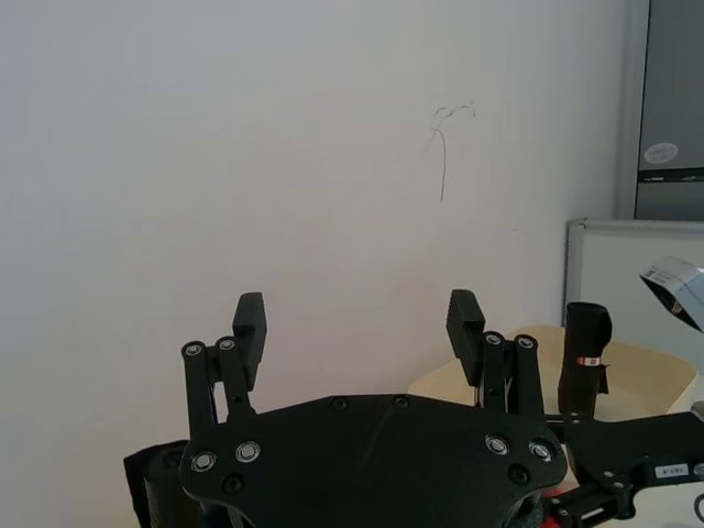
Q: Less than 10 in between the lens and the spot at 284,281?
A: No
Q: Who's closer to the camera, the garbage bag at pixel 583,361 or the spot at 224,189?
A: The spot at 224,189
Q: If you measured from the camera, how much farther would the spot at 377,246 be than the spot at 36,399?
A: 9.5 in
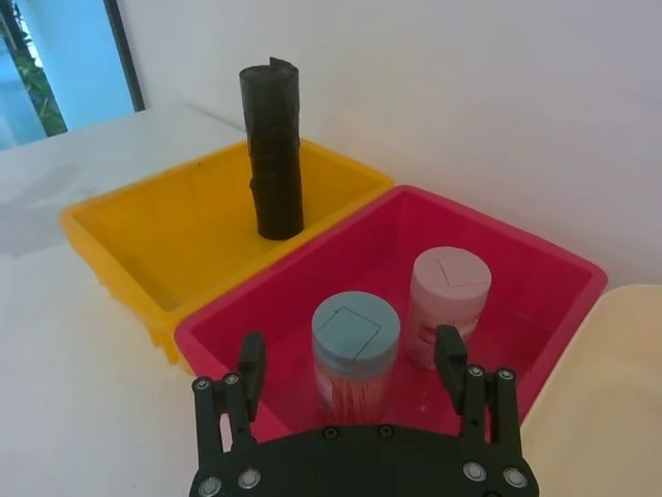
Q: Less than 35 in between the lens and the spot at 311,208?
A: Yes
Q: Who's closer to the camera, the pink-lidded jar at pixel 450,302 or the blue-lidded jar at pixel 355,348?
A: The blue-lidded jar
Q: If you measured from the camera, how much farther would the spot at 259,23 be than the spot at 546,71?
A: 6.9 in
